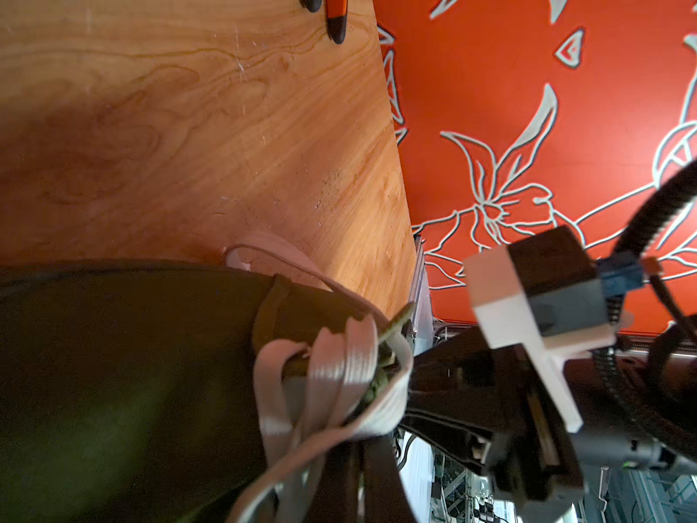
camera distance the point at <325, 93> minus the point at <29, 54> = 16.5 cm
farther target (the point at <515, 113>, the point at <486, 227>) = the point at <486, 227>
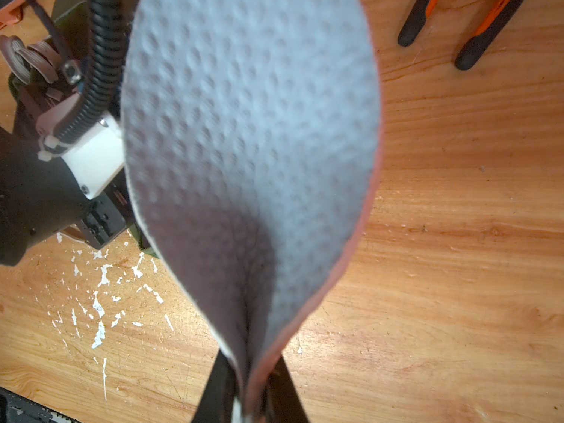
farther target (the point at <354, 284>, the point at <126, 400>) = the point at <126, 400>
